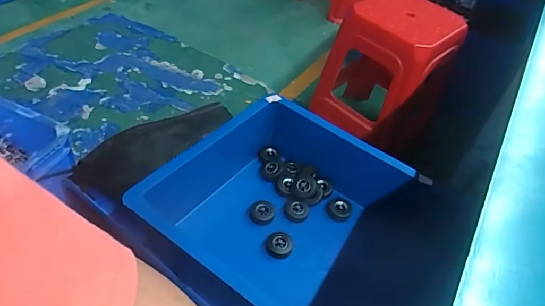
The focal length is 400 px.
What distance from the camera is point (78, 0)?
226.7 centimetres

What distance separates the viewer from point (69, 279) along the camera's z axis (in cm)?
15.9

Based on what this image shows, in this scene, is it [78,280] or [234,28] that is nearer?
[78,280]

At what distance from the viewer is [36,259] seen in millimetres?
152

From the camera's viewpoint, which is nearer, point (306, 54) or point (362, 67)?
point (362, 67)

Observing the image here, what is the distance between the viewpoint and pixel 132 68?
5.656 feet

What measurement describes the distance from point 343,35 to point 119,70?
0.971 m

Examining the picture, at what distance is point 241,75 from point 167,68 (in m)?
0.322

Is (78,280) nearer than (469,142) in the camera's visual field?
Yes

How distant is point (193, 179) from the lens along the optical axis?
66.8 cm

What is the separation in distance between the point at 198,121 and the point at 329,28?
1670 mm

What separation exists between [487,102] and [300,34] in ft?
3.116

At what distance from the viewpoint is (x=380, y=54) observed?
1209 millimetres

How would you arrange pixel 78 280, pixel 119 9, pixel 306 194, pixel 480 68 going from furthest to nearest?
1. pixel 119 9
2. pixel 480 68
3. pixel 306 194
4. pixel 78 280

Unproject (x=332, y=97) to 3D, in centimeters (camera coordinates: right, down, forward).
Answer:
(20.1, -18.7, 136.2)

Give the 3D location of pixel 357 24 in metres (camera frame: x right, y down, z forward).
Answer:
(0.254, -0.385, 1.207)

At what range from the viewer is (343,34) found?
49.42 inches

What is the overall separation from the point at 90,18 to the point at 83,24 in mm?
44

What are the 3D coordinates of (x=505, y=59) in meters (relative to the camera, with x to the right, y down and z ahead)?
(0.804, -0.321, 1.398)

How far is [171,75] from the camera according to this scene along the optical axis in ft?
5.567

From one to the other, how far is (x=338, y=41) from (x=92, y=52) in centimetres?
118.3

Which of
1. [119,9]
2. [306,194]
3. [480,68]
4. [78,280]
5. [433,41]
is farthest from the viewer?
[119,9]

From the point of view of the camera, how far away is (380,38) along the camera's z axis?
3.887 feet
